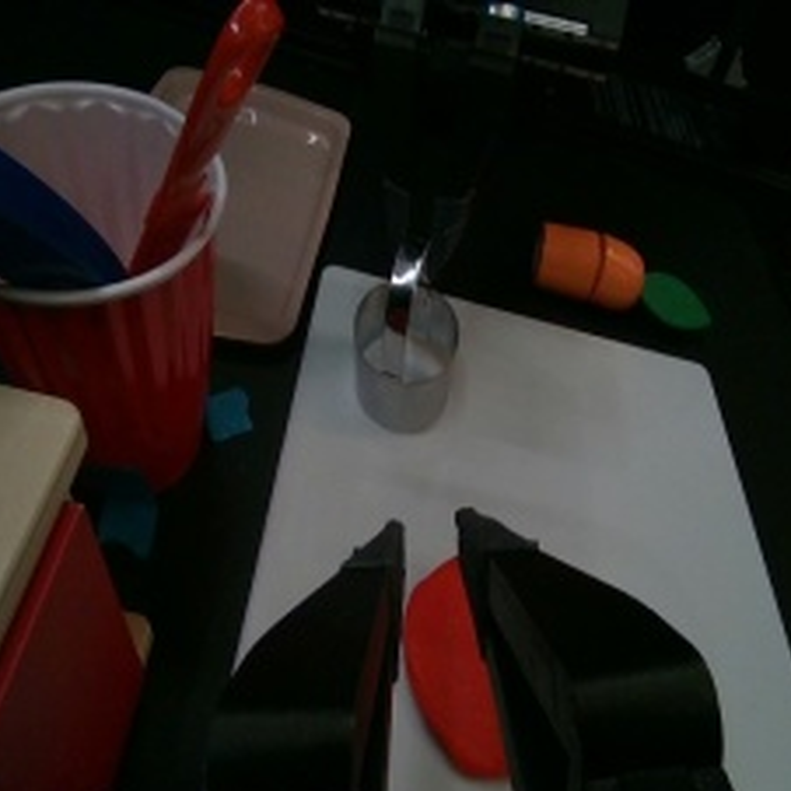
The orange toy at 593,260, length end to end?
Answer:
7.3 cm
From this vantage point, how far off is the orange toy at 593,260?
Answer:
36.3 cm
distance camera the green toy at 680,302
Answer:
39.1 cm
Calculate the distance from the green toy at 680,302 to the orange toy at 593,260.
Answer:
7.9 cm
